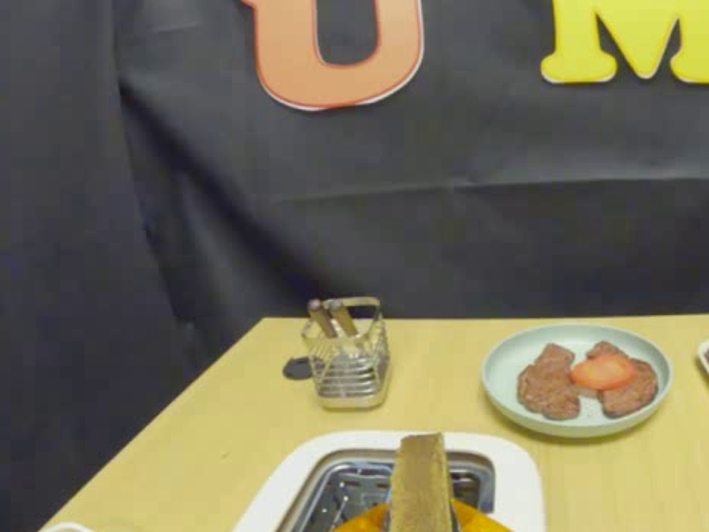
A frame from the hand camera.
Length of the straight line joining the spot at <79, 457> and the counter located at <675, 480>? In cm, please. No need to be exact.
85 centimetres
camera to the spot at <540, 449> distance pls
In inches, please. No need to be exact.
15 inches
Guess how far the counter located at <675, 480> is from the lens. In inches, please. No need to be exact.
12 inches
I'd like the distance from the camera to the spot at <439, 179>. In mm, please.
754 millimetres
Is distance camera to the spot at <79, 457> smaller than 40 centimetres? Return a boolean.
false
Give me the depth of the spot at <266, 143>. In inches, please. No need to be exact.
32 inches
